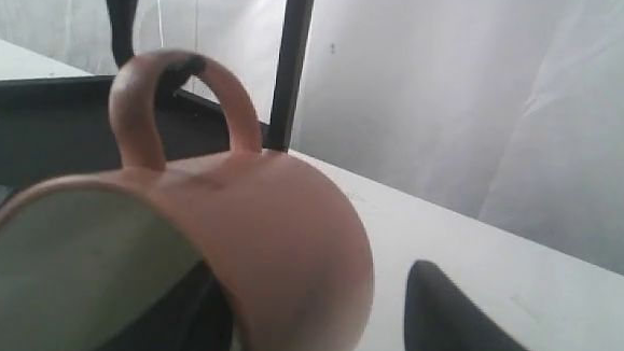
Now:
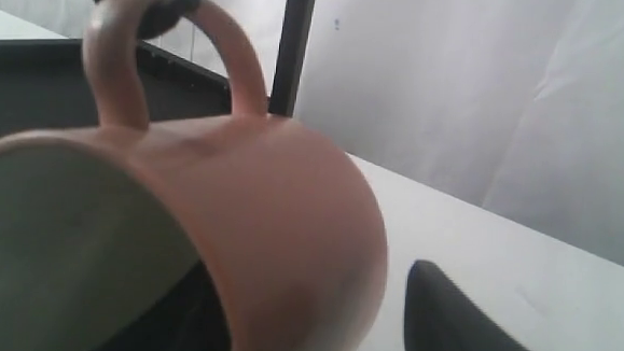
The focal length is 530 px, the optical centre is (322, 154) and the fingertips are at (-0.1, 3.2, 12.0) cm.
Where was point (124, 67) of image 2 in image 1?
[144, 119]
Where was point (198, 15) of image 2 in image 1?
[204, 75]
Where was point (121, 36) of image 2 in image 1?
[142, 94]
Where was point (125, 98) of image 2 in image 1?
[145, 144]
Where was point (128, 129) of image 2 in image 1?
[148, 170]
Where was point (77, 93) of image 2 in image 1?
[94, 129]
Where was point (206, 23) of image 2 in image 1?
[210, 80]
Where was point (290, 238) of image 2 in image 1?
[285, 256]
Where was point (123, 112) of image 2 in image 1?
[143, 157]
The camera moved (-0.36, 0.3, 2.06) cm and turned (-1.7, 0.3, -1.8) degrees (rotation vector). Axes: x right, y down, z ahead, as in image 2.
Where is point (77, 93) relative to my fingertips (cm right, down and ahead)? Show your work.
In image 1: (94, 129)
Lens distortion: small, but the shift is too small to rely on once the turn is undone
Estimated depth ≈ 26.3 cm
Right of the camera ≈ -12.0 cm
Down from the camera ≈ -3.0 cm
Offset = (right, down, depth) - fingertips = (-12.0, -3.0, 26.3) - (-0.1, 3.2, 12.0) = (-11.9, -6.2, 14.3) cm
Is that point where the fingertips would close? no
